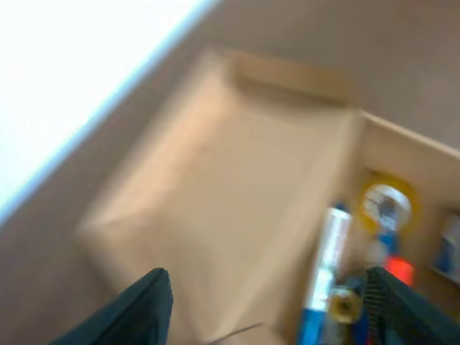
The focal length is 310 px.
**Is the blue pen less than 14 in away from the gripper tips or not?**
yes

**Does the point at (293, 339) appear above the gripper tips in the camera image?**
no

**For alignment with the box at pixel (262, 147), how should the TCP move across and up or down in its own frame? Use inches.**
0.3 in left, 1.0 in down

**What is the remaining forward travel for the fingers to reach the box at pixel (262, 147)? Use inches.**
~7.0 in

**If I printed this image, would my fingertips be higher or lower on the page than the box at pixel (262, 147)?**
lower

